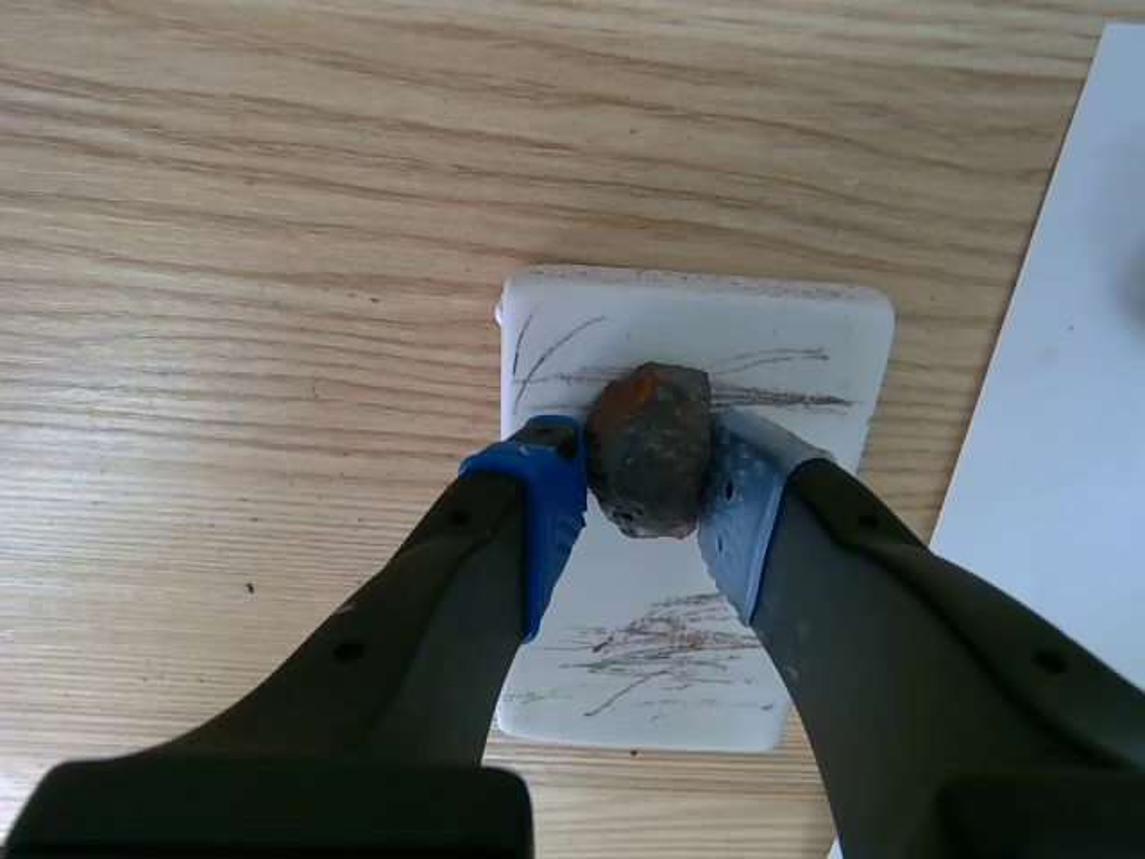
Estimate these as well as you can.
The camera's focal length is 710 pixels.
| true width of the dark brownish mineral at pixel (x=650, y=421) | 22 millimeters. |
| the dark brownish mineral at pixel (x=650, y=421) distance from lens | 122 millimeters. |
